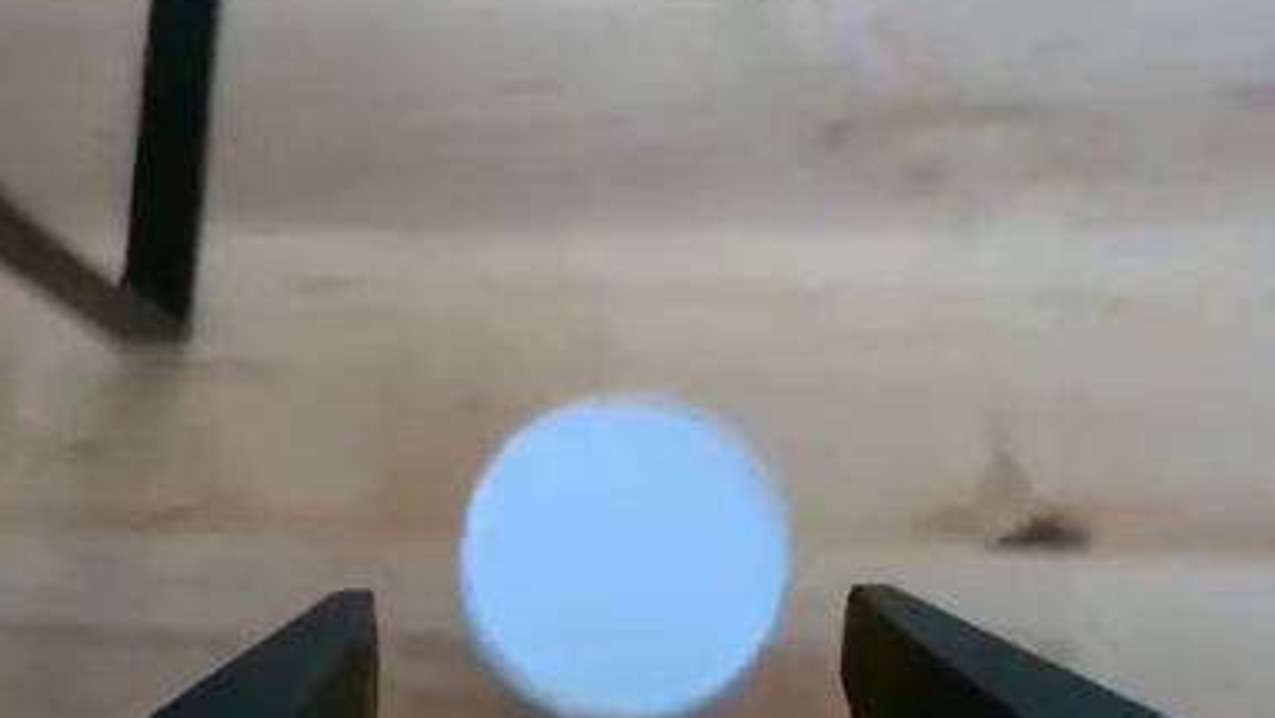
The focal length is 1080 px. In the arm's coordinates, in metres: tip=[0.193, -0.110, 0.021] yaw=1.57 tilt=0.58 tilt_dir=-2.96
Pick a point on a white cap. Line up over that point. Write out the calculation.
White cap: pixel (625, 549)
Where the gripper would land: (629, 629)
Offset right in the picture ≈ 0.001 m
Offset up in the picture ≈ 0.005 m
Picture right, in the arm's axes = (cos(yaw), sin(yaw)) = (cos(1.57), sin(1.57)) = (0.001, 1.000)
Picture up, in the arm's axes = (-sin(yaw), cos(yaw)) = (-1.000, 0.001)
Move = offset right * picture right + offset up * picture up = 0.001 * (0.001, 1.000) + 0.005 * (-1.000, 0.001) = (-0.005, 0.001) m
Target = tip + move = (0.193, -0.110) + (-0.005, 0.001) = (0.188, -0.109) m
Distance to move = sqrt((-0.005)^2 + 0.001^2) = 0.005 m
Lined up before the move (within 0.02 m)? 0.005 < 0.02, so yes
